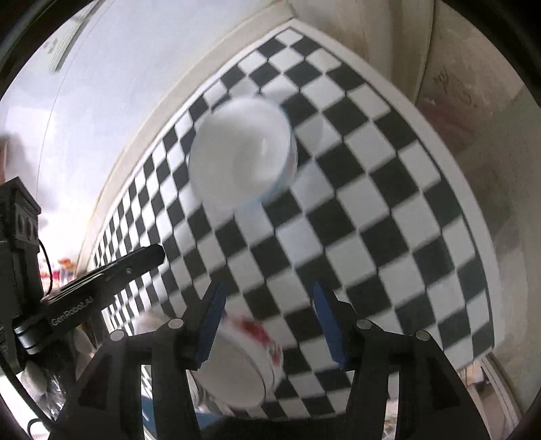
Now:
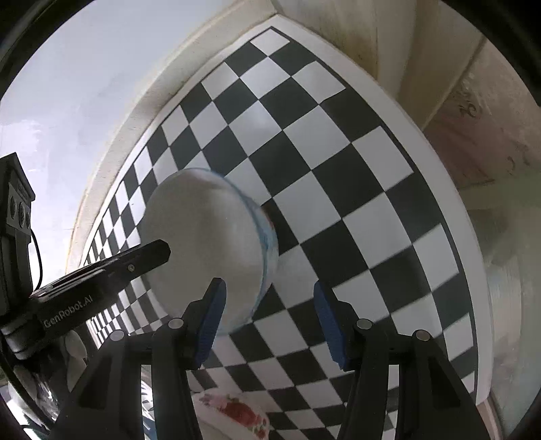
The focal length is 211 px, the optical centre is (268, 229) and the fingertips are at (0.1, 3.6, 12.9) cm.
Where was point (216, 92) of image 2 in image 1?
[247, 72]
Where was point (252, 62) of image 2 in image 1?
[274, 52]
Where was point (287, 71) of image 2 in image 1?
[300, 57]
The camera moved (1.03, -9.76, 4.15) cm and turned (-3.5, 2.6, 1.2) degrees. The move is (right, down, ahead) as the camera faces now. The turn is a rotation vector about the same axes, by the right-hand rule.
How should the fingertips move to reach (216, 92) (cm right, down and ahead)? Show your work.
In image 1: (247, 72)
Lens distortion: too large to triangulate
Depth ≈ 19.6 cm
Right of the camera ≈ -5.8 cm
Down from the camera ≈ -15.4 cm
Offset = (right, down, depth) − fingertips = (-5.8, -15.4, 19.6) − (0.1, 3.6, 12.9) = (-5.9, -19.0, 6.7) cm
Would closing now pinch that exact spot? no
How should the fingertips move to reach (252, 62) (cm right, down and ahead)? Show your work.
In image 1: (274, 52)
Lens distortion: too large to triangulate
Depth ≈ 17.6 cm
Right of the camera ≈ -1.7 cm
Down from the camera ≈ -18.2 cm
Offset = (right, down, depth) − fingertips = (-1.7, -18.2, 17.6) − (0.1, 3.6, 12.9) = (-1.8, -21.8, 4.7) cm
Would closing now pinch that exact spot? no
